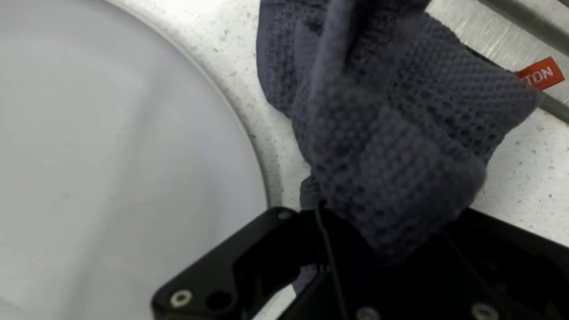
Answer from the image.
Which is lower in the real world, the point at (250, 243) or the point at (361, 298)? point at (250, 243)
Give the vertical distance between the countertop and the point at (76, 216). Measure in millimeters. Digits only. 0
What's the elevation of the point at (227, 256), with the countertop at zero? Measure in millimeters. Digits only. 107
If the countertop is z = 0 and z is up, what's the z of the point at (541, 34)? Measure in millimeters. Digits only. 0
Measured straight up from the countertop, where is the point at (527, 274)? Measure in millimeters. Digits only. 106
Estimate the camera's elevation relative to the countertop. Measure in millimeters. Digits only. 186
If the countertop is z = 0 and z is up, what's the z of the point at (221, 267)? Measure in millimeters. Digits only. 111
